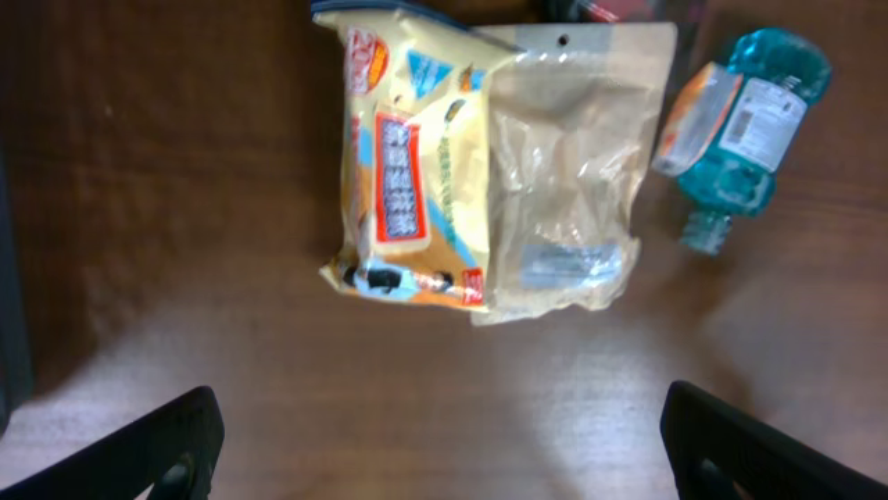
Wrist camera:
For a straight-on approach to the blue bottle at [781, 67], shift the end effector 0.259 m to the right and 0.048 m up.
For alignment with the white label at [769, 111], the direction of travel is right.
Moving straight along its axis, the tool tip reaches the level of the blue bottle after 0.300 m.
